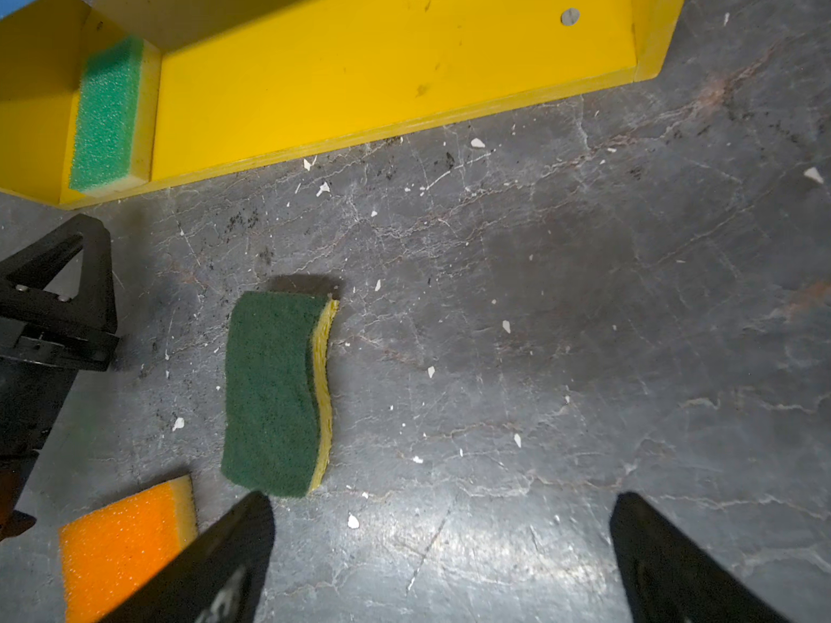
farther from lens, the orange sponge located at (x=121, y=544) or the dark-green sponge located at (x=278, y=396) - the orange sponge
the dark-green sponge located at (x=278, y=396) width estimate - 6.6 centimetres
spatial distance the orange sponge located at (x=121, y=544) to the dark-green sponge located at (x=278, y=396) - 16.7 centimetres
